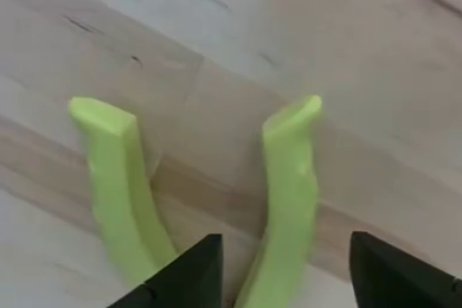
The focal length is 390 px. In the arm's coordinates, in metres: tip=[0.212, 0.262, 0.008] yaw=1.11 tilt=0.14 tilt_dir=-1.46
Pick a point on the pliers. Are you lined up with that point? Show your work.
Pliers: pixel (289, 215)
Where the gripper would land: (294, 252)
Offset right in the image: about -0.002 m
Offset up in the image: about 0.013 m
Image right, in the arm's axes = (cos(yaw), sin(yaw)) = (cos(1.11), sin(1.11)) = (0.445, 0.896)
Image up, in the arm's axes = (-sin(yaw), cos(yaw)) = (-0.896, 0.445)
Move = offset right * image right + offset up * image up = -0.002 * (0.445, 0.896) + 0.013 * (-0.896, 0.445) = (-0.013, 0.004) m
New position = tip + move = (0.212, 0.262) + (-0.013, 0.004) = (0.199, 0.266) m
Length of the move = sqrt((-0.013)^2 + 0.004^2) = 0.014 m
Lined up (within 0.02 m)? 0.014 < 0.02, so yes
